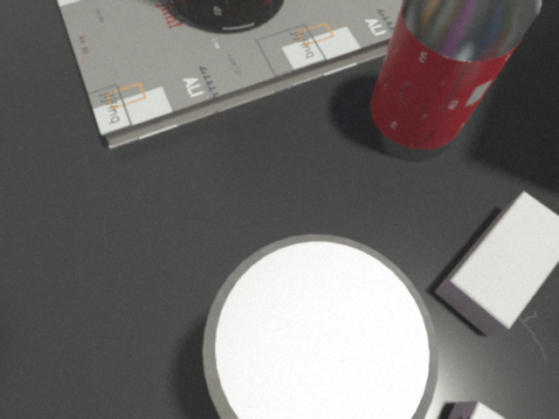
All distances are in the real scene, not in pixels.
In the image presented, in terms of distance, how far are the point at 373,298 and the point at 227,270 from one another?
14.1 cm

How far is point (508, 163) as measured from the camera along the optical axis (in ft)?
0.94

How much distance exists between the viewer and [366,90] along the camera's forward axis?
309mm

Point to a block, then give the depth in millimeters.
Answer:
(505, 265), 231 millimeters

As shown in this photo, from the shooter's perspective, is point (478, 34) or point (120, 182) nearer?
point (478, 34)

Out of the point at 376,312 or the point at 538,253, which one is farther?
the point at 538,253

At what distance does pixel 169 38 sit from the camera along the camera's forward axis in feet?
1.00

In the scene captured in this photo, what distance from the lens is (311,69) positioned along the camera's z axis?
0.30m

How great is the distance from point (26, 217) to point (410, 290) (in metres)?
0.23

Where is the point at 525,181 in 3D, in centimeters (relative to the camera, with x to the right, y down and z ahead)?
(15.5, -1.8, 28.1)

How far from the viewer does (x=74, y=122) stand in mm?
296

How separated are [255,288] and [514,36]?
161mm

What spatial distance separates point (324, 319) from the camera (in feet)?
0.41

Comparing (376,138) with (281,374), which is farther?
(376,138)

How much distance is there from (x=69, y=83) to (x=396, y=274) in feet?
0.90

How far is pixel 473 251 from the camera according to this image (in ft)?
0.77

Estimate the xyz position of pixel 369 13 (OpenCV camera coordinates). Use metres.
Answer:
(0.064, -0.139, 0.317)

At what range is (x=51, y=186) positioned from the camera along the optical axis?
0.28m
